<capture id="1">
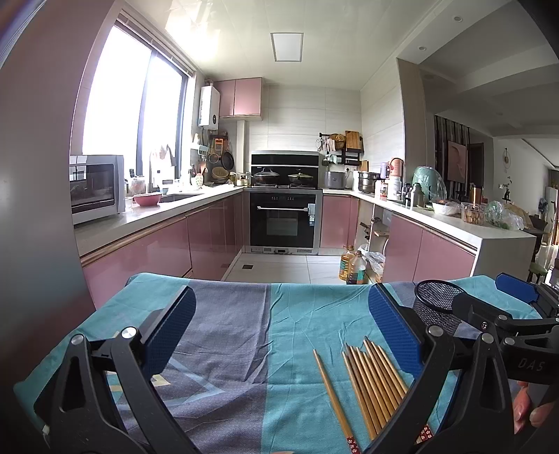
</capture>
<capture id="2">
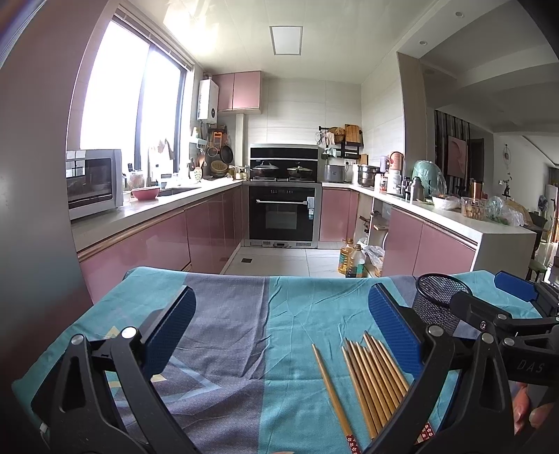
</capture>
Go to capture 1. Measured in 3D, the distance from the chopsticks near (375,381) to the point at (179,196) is 1.784 m.
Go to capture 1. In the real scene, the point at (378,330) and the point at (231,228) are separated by 1.924 m, point to point.
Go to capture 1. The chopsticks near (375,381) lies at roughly 0.196 m from the camera.
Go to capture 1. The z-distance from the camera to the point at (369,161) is 2.536 m.
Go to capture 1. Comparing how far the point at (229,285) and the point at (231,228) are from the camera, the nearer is the point at (229,285).
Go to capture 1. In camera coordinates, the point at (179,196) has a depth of 1.631 m.
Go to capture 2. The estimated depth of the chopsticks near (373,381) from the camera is 0.188 m.
